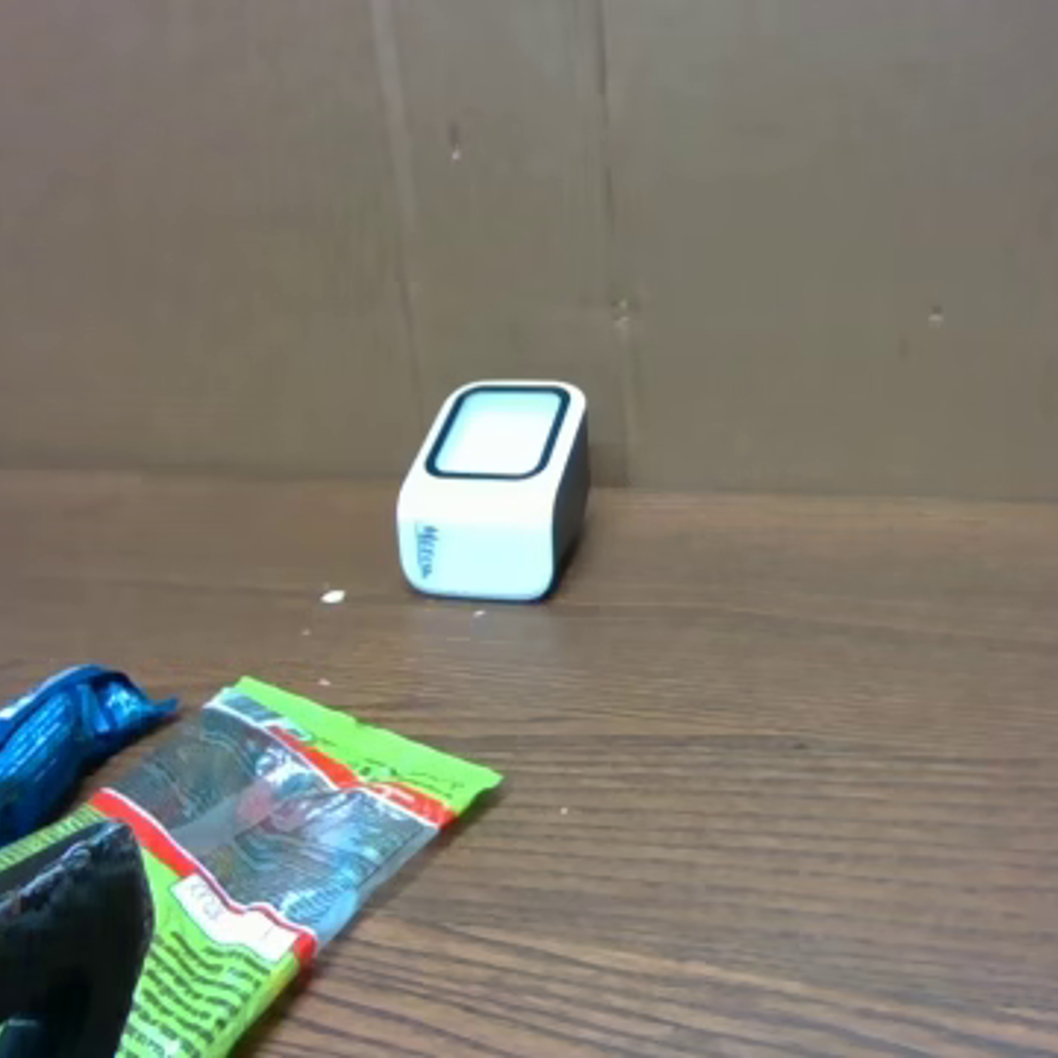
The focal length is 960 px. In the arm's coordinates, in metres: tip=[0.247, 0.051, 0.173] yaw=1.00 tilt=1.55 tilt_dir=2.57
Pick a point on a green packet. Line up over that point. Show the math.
Green packet: pixel (289, 797)
Where the gripper would land: below the image
Gap right in the image: about -0.132 m
Gap up in the image: about 0.211 m
Image right, in the arm's axes = (cos(yaw), sin(yaw)) = (cos(1.00), sin(1.00)) = (0.540, 0.841)
Image up, in the arm's axes = (-sin(yaw), cos(yaw)) = (-0.841, 0.540)
Move = gap right * image right + gap up * image up = -0.132 * (0.540, 0.841) + 0.211 * (-0.841, 0.540) = (-0.249, 0.003) m
Goal = tip + move = (0.247, 0.051) + (-0.249, 0.003) = (-0.002, 0.054) m
Length of the move = sqrt((-0.249)^2 + 0.003^2) = 0.249 m
Lined up before moving (within 0.02 m)? 0.249 >= 0.02, so no
